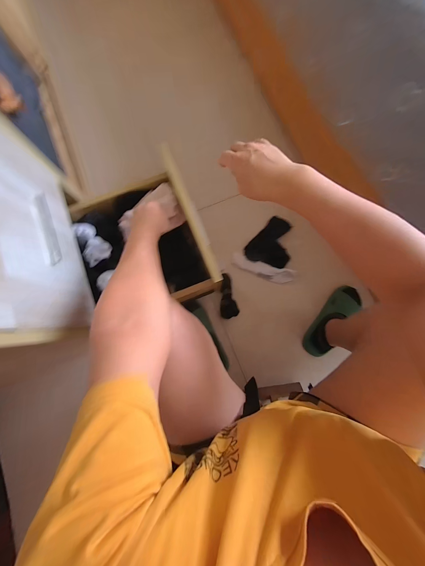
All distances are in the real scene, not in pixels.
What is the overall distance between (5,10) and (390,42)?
1.037 metres

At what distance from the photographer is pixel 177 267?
1.983 feet

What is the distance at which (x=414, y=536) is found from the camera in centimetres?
14.7

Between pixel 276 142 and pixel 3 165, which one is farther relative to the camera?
pixel 276 142

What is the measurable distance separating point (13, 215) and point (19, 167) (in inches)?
4.80

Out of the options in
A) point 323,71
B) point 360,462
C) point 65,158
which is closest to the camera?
point 360,462

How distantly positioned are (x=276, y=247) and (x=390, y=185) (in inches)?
13.44

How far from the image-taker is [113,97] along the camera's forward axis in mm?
685

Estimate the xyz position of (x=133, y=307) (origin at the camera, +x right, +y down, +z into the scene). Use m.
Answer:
(-0.098, 0.030, 0.272)

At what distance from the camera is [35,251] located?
35.5 centimetres

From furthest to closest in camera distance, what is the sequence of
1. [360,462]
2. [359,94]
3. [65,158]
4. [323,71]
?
[65,158]
[323,71]
[359,94]
[360,462]

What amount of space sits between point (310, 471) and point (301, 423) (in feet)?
0.211

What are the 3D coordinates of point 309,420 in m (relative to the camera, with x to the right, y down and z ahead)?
(0.119, 0.171, 0.271)

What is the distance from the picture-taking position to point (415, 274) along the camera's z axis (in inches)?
9.10

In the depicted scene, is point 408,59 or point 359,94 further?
point 359,94

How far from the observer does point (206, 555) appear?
15.1cm

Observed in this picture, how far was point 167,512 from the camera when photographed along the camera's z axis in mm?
158

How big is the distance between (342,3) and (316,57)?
0.097 m

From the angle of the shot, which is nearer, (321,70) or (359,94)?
(359,94)

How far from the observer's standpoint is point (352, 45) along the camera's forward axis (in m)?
0.509

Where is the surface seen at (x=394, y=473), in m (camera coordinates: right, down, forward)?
(0.154, 0.161, 0.185)

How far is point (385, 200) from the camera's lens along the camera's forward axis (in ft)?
1.749

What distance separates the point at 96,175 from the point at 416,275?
0.846 meters
